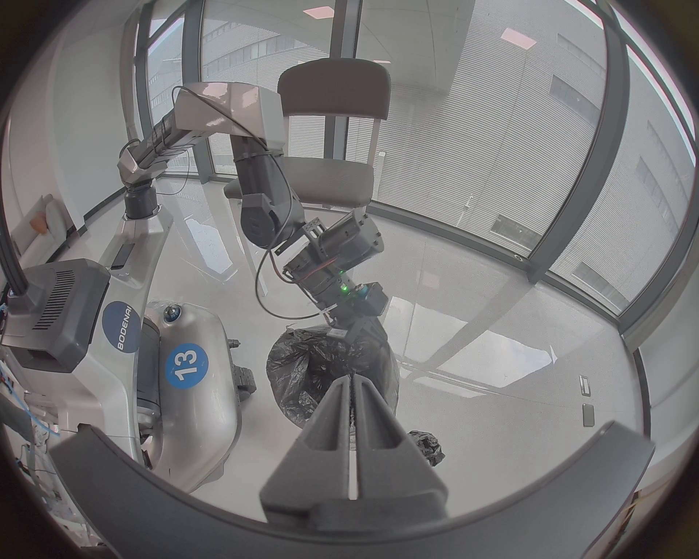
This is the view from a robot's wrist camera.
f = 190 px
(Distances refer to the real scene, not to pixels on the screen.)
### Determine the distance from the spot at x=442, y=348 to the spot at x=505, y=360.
approximately 31.1 cm

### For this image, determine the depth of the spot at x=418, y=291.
approximately 80.0 cm

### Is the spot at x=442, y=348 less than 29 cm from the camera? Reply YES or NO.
NO

